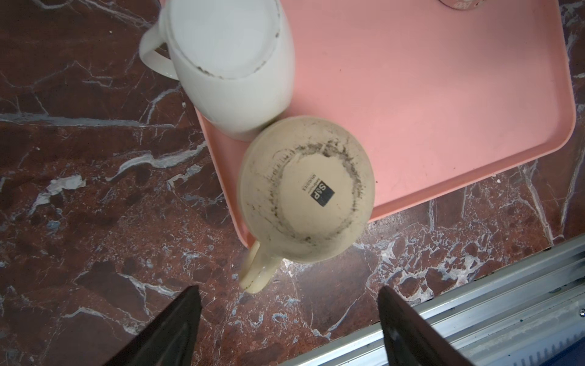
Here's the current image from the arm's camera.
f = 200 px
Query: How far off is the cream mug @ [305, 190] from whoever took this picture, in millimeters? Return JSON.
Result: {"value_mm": 116}
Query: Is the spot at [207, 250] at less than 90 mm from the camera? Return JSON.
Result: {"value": false}
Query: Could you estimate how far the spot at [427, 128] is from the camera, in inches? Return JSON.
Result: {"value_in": 8.6}
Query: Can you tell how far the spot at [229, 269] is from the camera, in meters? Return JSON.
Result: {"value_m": 0.208}
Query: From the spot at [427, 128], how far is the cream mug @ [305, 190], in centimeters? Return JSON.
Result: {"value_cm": 17.9}
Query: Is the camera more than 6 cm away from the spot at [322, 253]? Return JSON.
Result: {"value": true}
